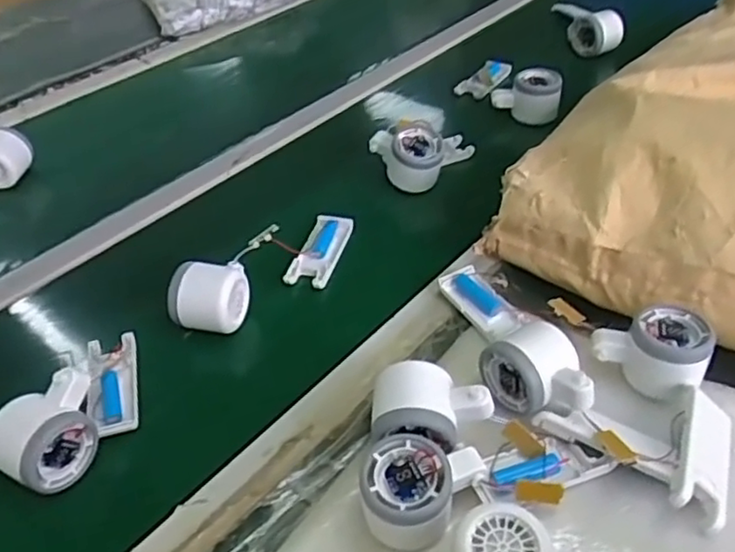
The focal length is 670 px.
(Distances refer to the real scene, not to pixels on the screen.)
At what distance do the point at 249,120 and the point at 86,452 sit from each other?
22.54 inches

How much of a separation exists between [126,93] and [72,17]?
363 millimetres

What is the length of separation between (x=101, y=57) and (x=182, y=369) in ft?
2.321

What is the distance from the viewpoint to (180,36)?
1110mm

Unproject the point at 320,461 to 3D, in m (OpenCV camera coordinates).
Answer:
(-0.034, 0.135, 0.486)

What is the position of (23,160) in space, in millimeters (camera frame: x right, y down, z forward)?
(-411, -138, 796)

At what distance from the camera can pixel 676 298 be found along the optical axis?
0.541m

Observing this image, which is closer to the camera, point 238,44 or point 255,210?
point 255,210

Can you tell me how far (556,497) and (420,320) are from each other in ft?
0.668

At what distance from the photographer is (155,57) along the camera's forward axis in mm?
1062

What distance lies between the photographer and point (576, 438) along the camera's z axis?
471 millimetres

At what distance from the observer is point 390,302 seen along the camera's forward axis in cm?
65.1

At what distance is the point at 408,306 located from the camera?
606mm

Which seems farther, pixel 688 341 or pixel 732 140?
pixel 732 140

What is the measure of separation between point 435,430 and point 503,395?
3.25 inches

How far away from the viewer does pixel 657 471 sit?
1.465 ft

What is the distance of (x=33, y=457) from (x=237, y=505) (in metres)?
0.143

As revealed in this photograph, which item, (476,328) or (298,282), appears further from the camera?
(298,282)

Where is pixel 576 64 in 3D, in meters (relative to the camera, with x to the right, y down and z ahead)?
(0.309, -0.313, 0.984)

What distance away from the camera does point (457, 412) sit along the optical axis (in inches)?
18.11

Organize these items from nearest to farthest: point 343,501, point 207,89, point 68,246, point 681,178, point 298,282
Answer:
point 343,501
point 681,178
point 298,282
point 68,246
point 207,89

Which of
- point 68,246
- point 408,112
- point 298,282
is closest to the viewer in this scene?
point 298,282

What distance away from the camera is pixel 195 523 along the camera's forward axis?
45.7 centimetres
